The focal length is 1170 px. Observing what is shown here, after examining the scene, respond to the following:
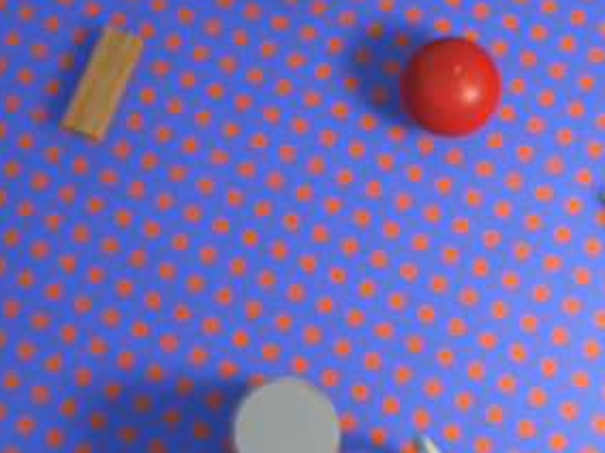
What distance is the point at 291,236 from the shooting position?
0.923 meters

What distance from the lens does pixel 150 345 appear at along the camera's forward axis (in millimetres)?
909

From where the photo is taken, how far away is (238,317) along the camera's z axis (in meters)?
0.912

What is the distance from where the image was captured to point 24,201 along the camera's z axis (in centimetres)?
92.7

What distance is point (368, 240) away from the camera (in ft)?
3.026

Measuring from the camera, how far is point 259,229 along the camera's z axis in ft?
3.030

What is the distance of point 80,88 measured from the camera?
3.031 feet

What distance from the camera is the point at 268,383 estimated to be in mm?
795
